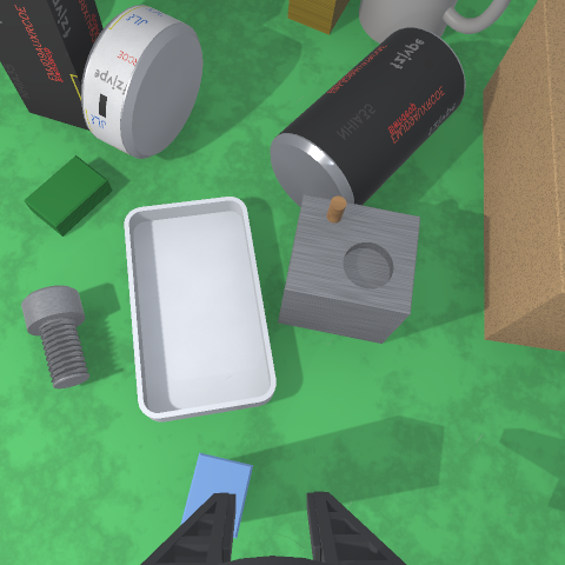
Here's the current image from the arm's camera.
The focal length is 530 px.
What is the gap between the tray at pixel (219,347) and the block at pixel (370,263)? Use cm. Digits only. 0.8
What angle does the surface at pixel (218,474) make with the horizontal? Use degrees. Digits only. 0
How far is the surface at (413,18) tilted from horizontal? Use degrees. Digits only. 90
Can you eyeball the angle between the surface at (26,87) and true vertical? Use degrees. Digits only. 0
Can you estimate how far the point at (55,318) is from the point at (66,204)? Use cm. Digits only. 7.7
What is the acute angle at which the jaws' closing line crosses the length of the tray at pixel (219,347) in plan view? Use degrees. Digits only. 81
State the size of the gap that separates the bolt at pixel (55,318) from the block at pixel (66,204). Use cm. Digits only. 4.3
